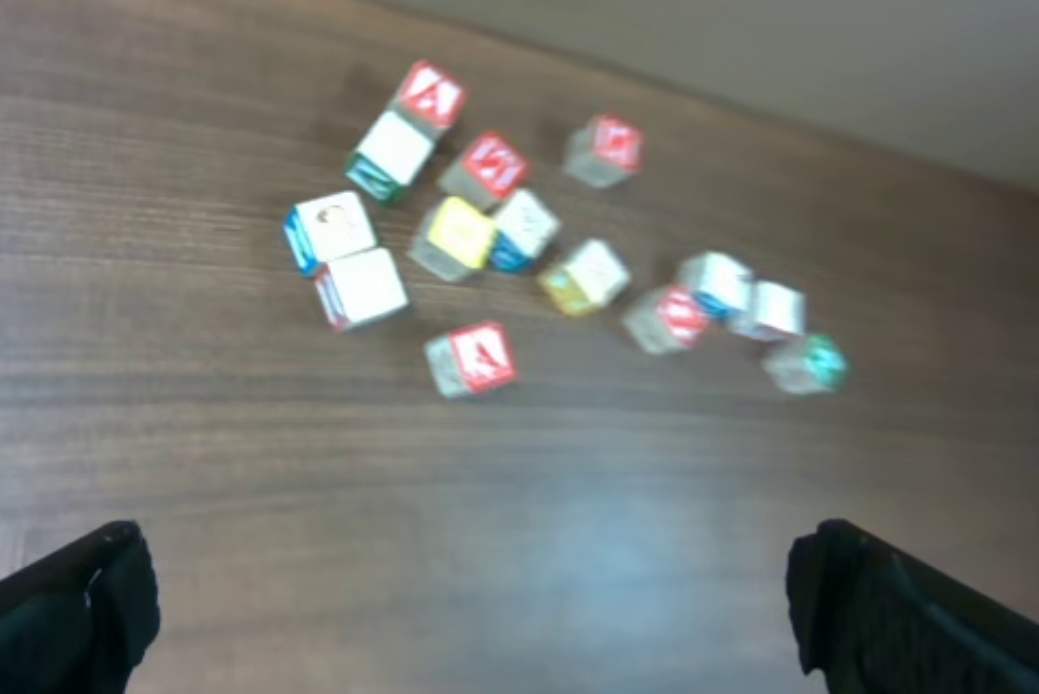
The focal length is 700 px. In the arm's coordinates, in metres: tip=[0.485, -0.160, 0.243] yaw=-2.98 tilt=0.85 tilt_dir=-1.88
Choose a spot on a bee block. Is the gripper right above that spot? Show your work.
Bee block: at (469, 355)
Spot straight below the gripper: (223, 525)
Offset right in the picture ≈ 0.104 m
Offset up in the picture ≈ 0.081 m
Picture right, in the arm's axes = (cos(yaw), sin(yaw)) = (cos(-2.98), sin(-2.98)) = (-0.987, -0.161)
Picture up, in the arm's axes = (-sin(yaw), cos(yaw)) = (0.161, -0.987)
Move = offset right * picture right + offset up * picture up = 0.104 * (-0.987, -0.161) + 0.081 * (0.161, -0.987) = (-0.090, -0.097) m
Target = tip + move = (0.485, -0.160) + (-0.090, -0.097) = (0.395, -0.257) m
Length of the move = sqrt((-0.090)^2 + (-0.097)^2) = 0.132 m
Lined up (within 0.02 m)? 0.132 >= 0.02, so no
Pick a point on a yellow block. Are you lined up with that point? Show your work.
Yellow block: at (465, 230)
Spot straight below the gripper: (223, 525)
Offset right in the picture ≈ 0.100 m
Offset up in the picture ≈ 0.147 m
Picture right, in the arm's axes = (cos(yaw), sin(yaw)) = (cos(-2.98), sin(-2.98)) = (-0.987, -0.161)
Picture up, in the arm's axes = (-sin(yaw), cos(yaw)) = (0.161, -0.987)
Move = offset right * picture right + offset up * picture up = 0.100 * (-0.987, -0.161) + 0.147 * (0.161, -0.987) = (-0.075, -0.161) m
Target = tip + move = (0.485, -0.160) + (-0.075, -0.161) = (0.410, -0.321) m
Length of the move = sqrt((-0.075)^2 + (-0.161)^2) = 0.178 m
Lined up (within 0.02 m)? 0.178 >= 0.02, so no
